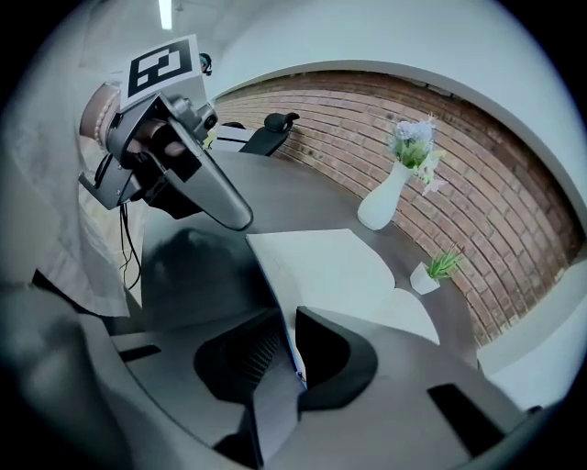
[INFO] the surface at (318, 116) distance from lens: 73.2 centimetres
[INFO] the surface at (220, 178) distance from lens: 9.5 centimetres
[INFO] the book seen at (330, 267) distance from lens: 18.5 centimetres
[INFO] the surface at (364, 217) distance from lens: 39.1 centimetres
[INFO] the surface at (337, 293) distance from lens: 15.8 centimetres
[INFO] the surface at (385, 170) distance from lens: 55.2 centimetres
